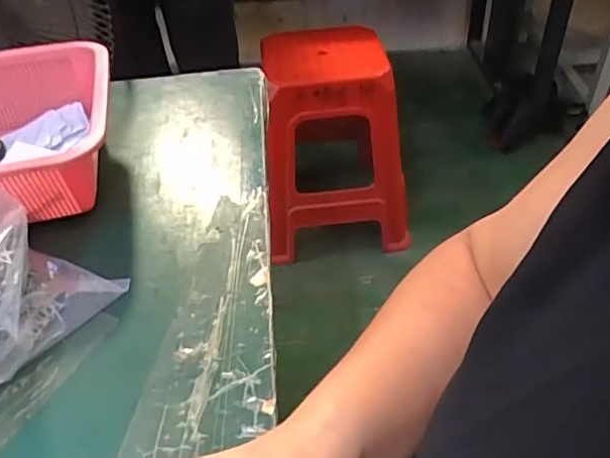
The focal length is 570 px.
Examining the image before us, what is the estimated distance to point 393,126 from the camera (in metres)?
1.362

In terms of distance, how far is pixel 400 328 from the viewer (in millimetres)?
329

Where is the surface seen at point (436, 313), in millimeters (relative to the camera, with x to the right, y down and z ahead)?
(77, 49, 333)

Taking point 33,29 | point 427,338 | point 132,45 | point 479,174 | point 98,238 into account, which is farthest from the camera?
point 479,174

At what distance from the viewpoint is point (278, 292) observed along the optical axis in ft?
4.573

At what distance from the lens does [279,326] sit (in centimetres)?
131.9

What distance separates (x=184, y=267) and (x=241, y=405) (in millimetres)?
134

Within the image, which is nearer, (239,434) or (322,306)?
(239,434)

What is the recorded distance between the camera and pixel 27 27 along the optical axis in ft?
2.330

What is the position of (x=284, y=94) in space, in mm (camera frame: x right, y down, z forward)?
(-44, -292, 1243)

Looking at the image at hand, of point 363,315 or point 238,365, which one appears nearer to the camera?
point 238,365

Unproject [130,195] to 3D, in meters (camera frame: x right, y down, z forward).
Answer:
(-0.163, -0.032, 0.541)

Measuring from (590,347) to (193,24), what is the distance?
103.8 cm

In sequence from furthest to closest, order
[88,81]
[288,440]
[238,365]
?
[88,81]
[238,365]
[288,440]

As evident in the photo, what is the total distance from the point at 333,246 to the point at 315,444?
1.257 metres

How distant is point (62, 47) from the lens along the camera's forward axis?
58.3 cm

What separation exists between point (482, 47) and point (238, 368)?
2.569 meters

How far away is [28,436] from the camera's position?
36.1 centimetres

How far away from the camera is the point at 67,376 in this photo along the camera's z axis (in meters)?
0.389

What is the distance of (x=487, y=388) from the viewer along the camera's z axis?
0.744 ft

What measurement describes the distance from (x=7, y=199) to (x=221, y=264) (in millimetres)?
159

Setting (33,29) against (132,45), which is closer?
(33,29)

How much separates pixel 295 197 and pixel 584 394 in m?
1.196
